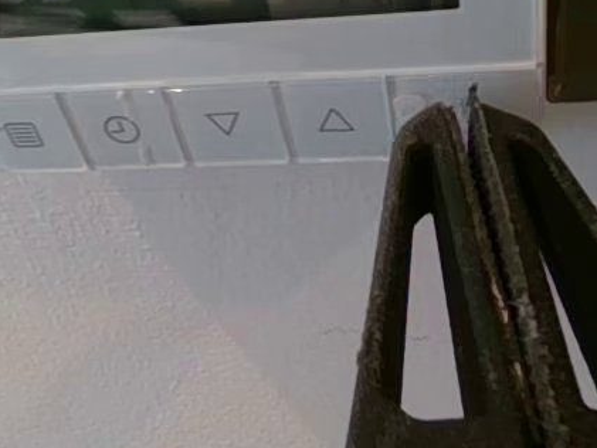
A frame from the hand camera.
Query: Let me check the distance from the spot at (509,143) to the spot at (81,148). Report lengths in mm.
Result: roughly 65 millimeters
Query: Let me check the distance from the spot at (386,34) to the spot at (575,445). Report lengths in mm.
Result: roughly 63 millimeters
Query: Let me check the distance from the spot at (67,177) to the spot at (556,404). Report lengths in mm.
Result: roughly 112 millimeters
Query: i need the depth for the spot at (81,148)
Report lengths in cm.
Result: roughly 14.1 centimeters
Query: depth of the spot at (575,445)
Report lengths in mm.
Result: roughly 75 millimeters
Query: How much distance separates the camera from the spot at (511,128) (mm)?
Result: roughly 118 millimeters
